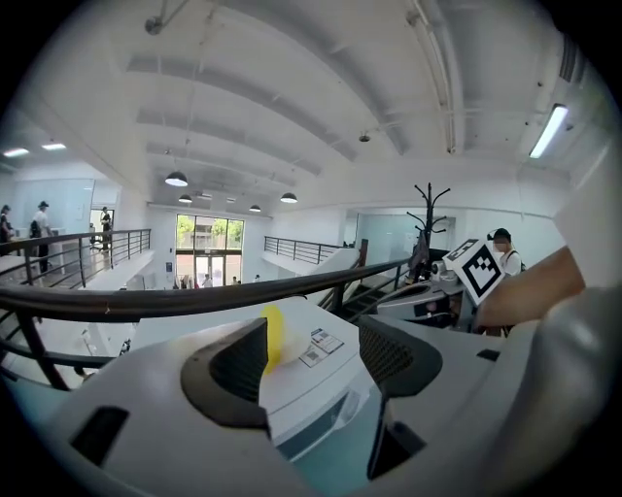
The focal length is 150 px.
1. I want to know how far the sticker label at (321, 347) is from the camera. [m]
Approximately 0.24 meters.
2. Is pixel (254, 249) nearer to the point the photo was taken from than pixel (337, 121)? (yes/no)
No
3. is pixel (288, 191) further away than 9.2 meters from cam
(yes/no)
No
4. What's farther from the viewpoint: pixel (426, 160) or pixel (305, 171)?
The farther one is pixel (305, 171).
